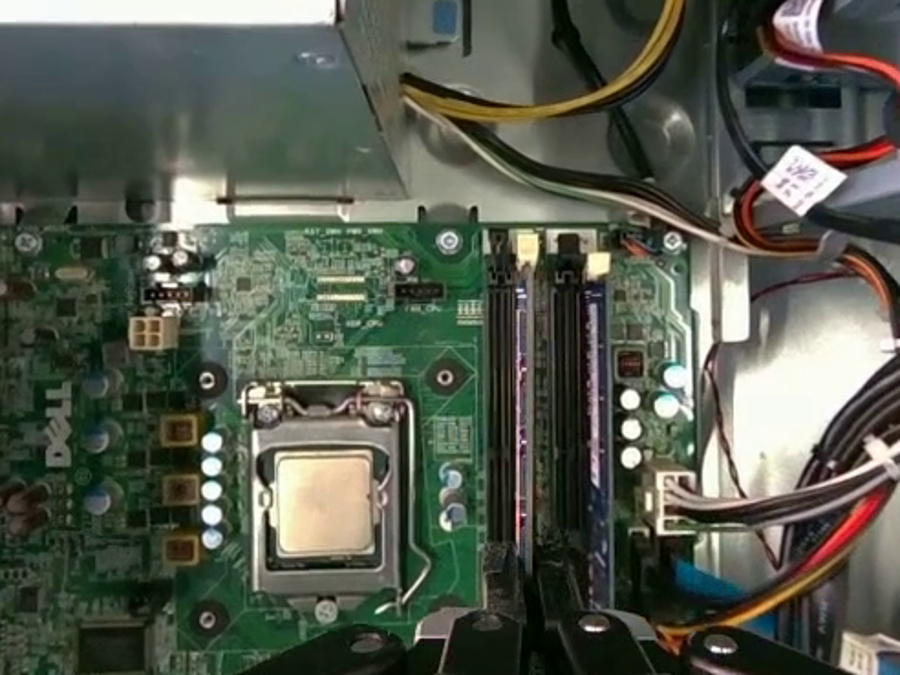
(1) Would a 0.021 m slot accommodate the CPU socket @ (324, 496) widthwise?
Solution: no
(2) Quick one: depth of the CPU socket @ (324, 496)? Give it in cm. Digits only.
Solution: 22.3
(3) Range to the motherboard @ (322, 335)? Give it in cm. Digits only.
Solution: 23.0
